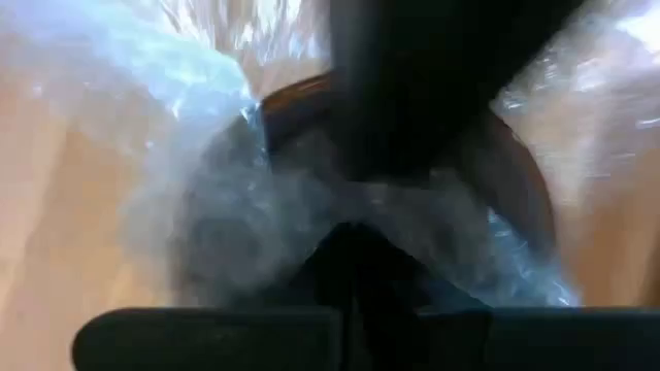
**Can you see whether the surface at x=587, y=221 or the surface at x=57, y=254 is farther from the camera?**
surface at x=587, y=221

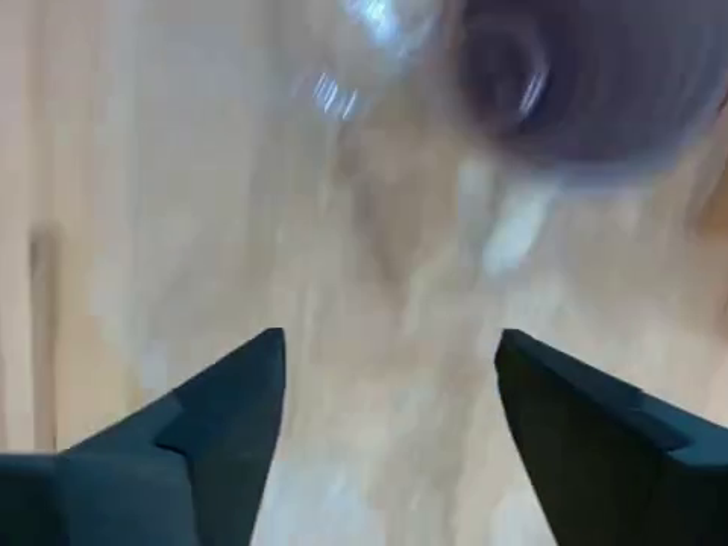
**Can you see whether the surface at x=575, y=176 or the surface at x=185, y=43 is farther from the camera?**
surface at x=575, y=176

